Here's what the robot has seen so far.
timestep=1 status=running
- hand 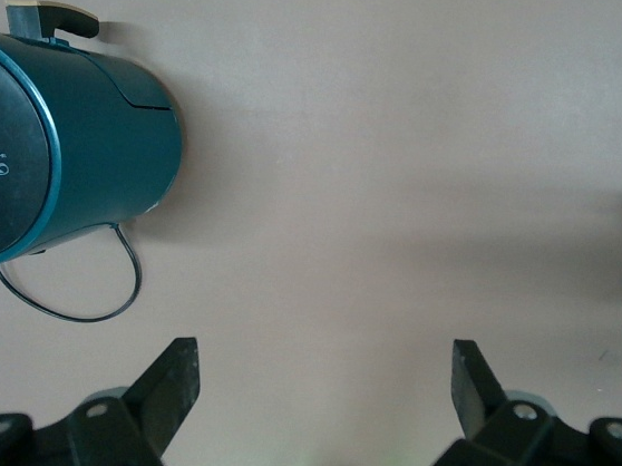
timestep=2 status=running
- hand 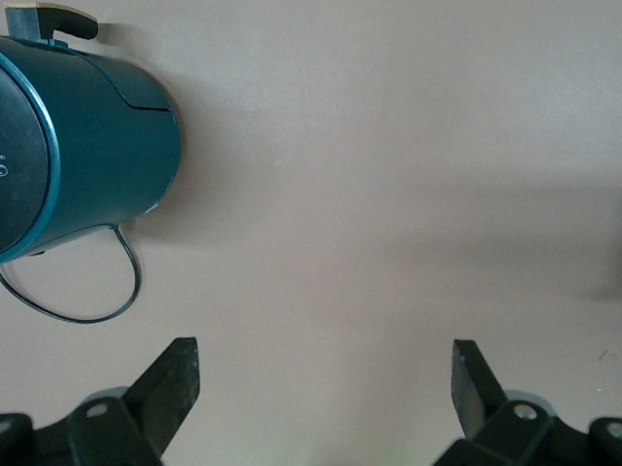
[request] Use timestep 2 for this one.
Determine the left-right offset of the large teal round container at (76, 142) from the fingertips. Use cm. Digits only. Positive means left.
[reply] 24.4
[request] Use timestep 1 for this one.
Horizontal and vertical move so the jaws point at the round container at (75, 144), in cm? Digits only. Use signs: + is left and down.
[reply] (24.3, -9.7)
